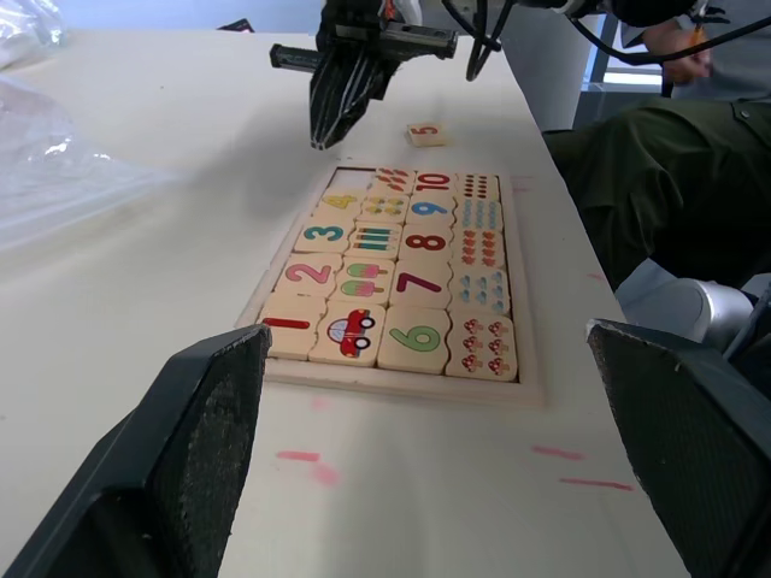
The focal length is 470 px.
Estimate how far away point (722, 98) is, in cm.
93.7
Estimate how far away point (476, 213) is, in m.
0.279
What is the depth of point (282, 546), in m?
0.137
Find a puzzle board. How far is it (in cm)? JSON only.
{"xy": [392, 292], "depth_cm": 22.3}
